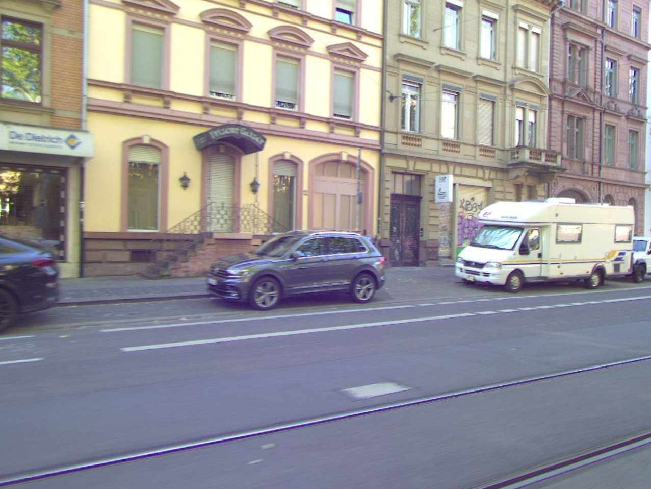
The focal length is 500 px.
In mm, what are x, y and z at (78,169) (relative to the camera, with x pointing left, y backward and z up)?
(7104, -14236, 2062)

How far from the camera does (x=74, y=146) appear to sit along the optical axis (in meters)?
12.6

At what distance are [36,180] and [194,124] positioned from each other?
575 cm

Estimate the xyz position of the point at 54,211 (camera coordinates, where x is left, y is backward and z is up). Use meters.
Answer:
(7.76, -14.15, 0.90)

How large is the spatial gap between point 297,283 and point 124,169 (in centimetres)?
729

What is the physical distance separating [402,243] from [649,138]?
21.1 m

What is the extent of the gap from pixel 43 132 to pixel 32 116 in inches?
78.2

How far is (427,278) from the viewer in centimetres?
1643

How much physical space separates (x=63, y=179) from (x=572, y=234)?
1593cm

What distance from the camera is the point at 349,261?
11979 millimetres

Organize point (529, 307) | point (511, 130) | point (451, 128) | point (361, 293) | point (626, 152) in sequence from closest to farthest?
point (529, 307) → point (361, 293) → point (451, 128) → point (511, 130) → point (626, 152)

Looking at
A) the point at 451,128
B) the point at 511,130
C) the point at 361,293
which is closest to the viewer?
the point at 361,293

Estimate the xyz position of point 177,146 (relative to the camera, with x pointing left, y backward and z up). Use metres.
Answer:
(4.74, -15.87, 3.00)

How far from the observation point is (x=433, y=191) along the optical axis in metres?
21.5

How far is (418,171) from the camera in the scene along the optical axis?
854 inches

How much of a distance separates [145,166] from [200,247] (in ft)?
10.8

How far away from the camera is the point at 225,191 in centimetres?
1703

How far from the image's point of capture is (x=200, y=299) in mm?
11544

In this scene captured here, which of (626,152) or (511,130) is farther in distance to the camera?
(626,152)

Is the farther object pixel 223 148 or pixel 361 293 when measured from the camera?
pixel 223 148

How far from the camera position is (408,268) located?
63.0ft

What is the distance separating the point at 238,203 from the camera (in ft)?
56.0

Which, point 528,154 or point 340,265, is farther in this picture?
point 528,154
